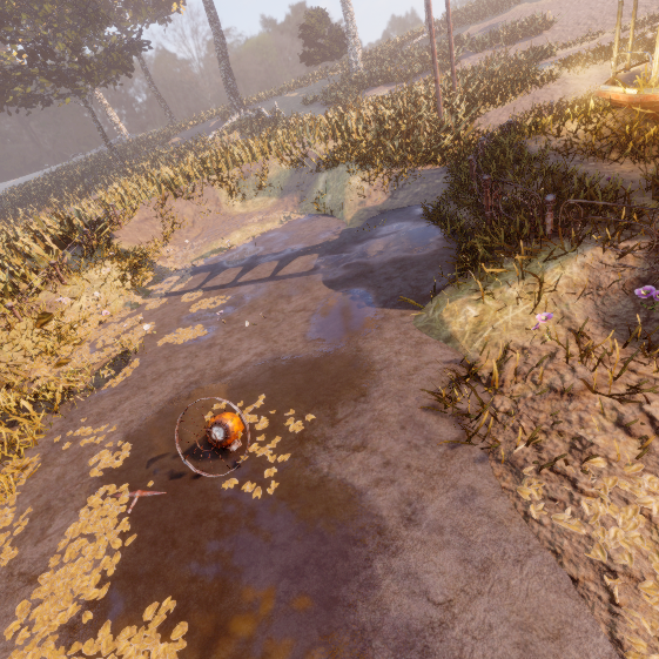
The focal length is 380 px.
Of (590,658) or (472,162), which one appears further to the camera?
(472,162)

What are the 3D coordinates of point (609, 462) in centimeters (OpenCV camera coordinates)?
(253, 120, 344)

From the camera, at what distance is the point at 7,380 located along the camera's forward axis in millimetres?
8824

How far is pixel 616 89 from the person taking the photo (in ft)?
28.4

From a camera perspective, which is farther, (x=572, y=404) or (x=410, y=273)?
(x=410, y=273)

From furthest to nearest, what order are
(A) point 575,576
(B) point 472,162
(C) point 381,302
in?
(B) point 472,162 > (C) point 381,302 > (A) point 575,576

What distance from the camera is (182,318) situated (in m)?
9.37

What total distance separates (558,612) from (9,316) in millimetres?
12157

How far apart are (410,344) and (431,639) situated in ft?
12.4

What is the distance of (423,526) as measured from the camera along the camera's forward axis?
3.58 m

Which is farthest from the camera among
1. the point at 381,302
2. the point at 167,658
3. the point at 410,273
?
the point at 410,273

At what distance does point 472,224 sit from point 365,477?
6.83 metres

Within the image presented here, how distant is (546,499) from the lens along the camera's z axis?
3.38 metres

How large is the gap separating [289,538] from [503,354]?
342 cm

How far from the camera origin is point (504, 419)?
4.28m

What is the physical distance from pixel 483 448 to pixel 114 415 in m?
6.04

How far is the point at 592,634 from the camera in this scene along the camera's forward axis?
2.66 m

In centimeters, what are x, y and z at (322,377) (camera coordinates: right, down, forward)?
(-11, 75, 588)

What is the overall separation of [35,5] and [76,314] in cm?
3417

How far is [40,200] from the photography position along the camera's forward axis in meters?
38.0

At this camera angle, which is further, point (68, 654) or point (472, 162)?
point (472, 162)

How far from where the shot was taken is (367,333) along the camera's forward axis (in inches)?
259

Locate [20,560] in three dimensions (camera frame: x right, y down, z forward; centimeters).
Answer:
(-376, 281, 454)
